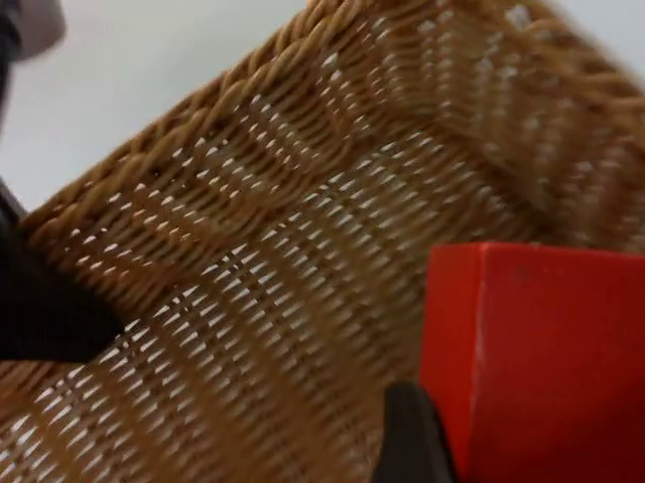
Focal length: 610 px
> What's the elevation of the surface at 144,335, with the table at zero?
8.1 cm.
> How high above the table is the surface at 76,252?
15.1 cm.
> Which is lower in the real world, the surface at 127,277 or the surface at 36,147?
The surface at 36,147.
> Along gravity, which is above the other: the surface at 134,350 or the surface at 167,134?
The surface at 167,134.
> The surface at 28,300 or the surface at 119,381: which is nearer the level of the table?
The surface at 119,381.
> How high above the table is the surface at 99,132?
0.0 cm.
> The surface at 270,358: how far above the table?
7.8 cm.
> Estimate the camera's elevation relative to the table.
33.2 cm.
